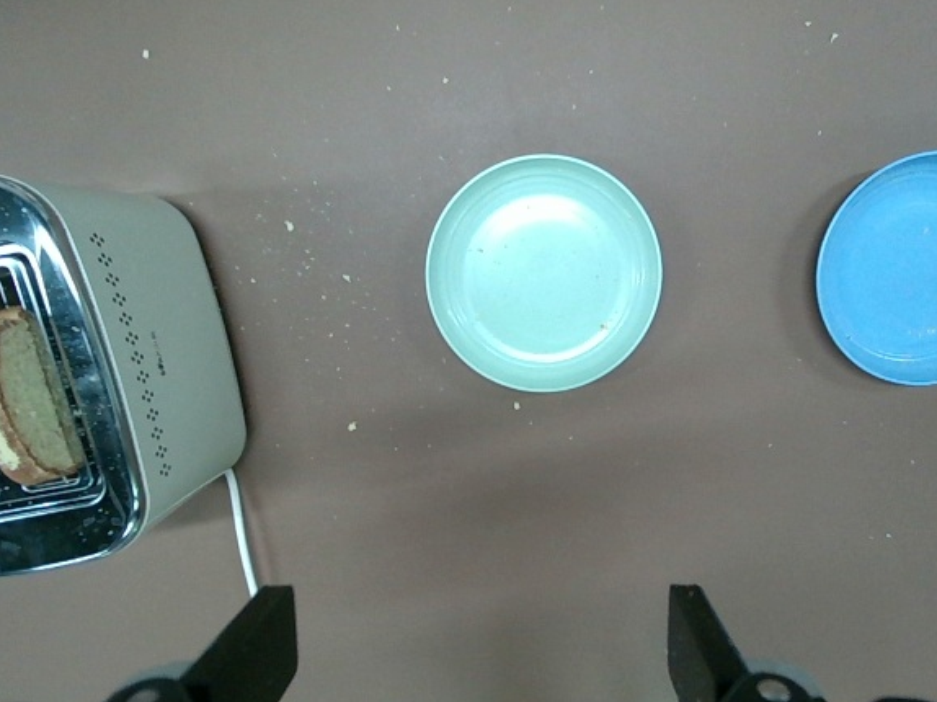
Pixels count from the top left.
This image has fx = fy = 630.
What move do the gripper fingers need, in their own frame, to reach the toaster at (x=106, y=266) (cm)? Reply in plain English.
25.7 centimeters left, 10.0 centimeters up and 24.6 centimeters forward from the fingertips.
Along the direction of approach, how far does the slice lie ahead of the tips (cm)? Tell me briefly.
Looks like 20.2 centimeters.
Relative to where the hand is now, is the slice left or right? Tell me briefly.
Left for the slice.
